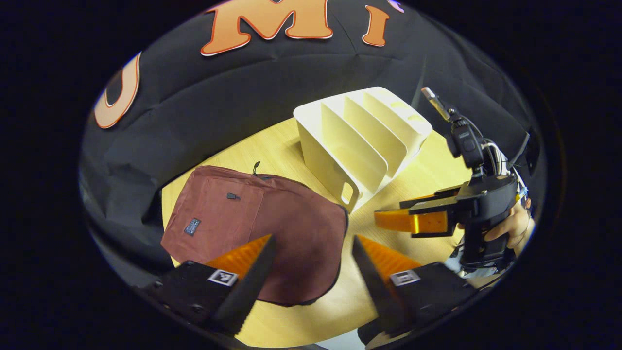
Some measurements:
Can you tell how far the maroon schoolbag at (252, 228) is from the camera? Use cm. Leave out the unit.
30.4
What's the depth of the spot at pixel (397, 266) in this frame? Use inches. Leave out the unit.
3.0
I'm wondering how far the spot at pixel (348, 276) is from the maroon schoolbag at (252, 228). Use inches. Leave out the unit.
9.6
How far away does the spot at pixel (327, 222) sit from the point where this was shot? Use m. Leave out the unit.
0.303
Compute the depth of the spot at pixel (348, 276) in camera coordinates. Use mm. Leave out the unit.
273
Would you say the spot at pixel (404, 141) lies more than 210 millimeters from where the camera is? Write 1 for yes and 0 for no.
1
